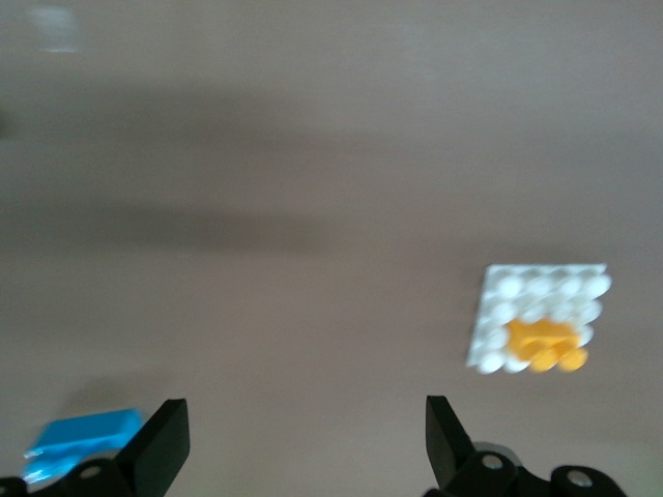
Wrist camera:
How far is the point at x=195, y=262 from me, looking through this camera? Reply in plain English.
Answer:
390mm.
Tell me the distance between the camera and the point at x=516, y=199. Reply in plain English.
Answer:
Maybe 390mm.
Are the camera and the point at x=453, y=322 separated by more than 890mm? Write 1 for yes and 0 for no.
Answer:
0
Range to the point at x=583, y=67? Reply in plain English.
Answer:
Close to 344mm.
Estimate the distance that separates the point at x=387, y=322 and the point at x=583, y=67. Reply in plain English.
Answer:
Just about 298mm.
